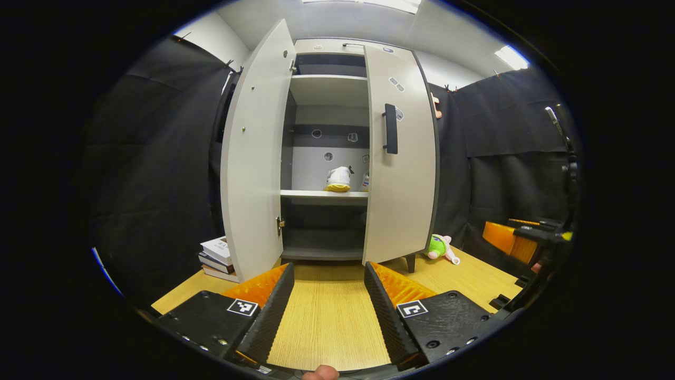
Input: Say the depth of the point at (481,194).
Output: 81.1 centimetres.
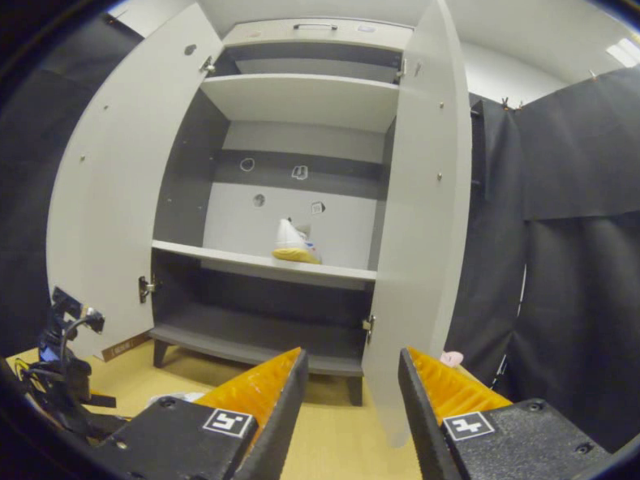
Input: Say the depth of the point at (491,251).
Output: 91.3 centimetres.
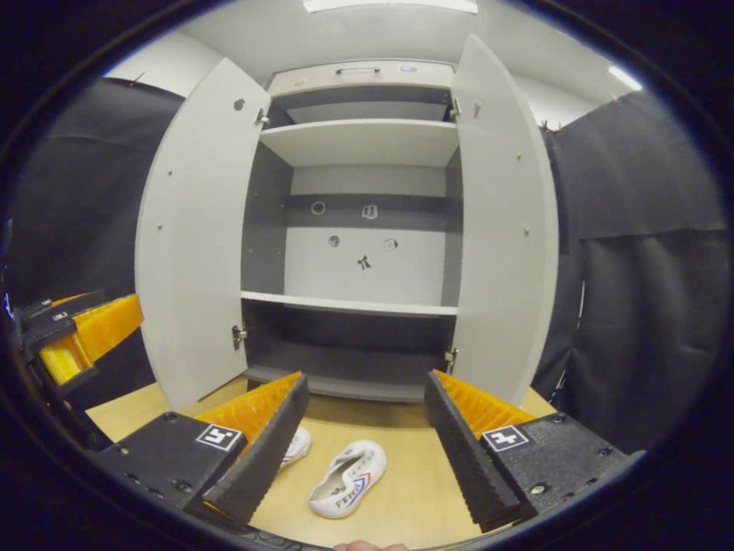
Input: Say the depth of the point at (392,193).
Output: 69.7 centimetres.
